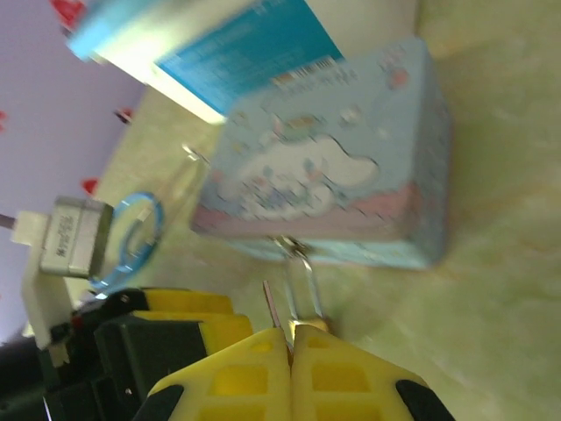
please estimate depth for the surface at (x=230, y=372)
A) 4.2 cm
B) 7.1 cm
B)
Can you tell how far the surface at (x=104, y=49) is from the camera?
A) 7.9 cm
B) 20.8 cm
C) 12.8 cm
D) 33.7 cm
D)
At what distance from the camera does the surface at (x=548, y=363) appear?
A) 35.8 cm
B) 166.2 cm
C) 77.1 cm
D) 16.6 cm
D)
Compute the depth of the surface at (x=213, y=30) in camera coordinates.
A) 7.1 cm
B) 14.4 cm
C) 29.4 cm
C)
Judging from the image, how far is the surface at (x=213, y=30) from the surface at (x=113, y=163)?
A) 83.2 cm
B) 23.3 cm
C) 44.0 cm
C)
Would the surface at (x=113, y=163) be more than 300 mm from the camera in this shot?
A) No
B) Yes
B)
